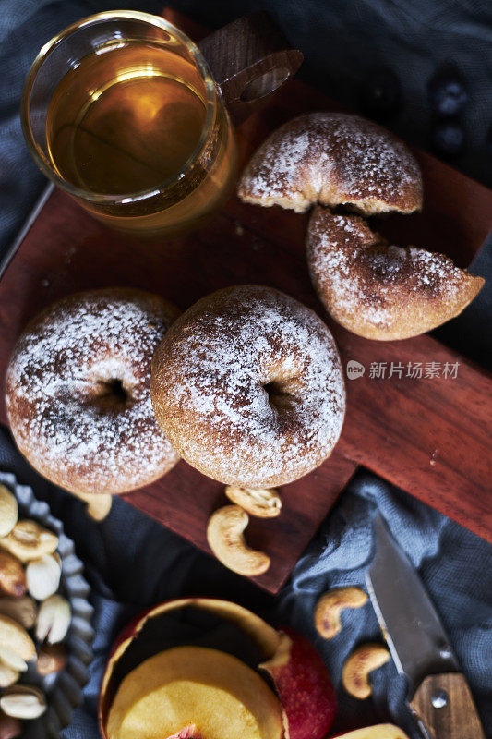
1. Tell me how long the baked bagel crust at 91,392 is, end to end. Give it in inches. Use a full sentence.
The estimate for the length of the baked bagel crust at 91,392 is 2.9 inches.
2. Any idea how wide the glass cup at 121,158 is? Give it in inches. Use a full sentence.
A grasp on the glass cup at 121,158 requires a jaw opening of about 3.1 inches.
3. What gripper opening do I need for the cashew nut at 234,542? Give it in inches. Use a full sentence.
The physical width of the cashew nut at 234,542 comes out to 0.7 inches.
4. Tell me the distance from the camera to the baked bagel crust at 91,392. Give it in inches. Use a full sentence.
From where the picture was taken, the baked bagel crust at 91,392 is about 14.0 inches away.
5. How much jaw opening does the torn bagel piece at 382,281 require? Give it in inches. Use a full sentence.
The real-world width of the torn bagel piece at 382,281 is close to 1.3 inches.
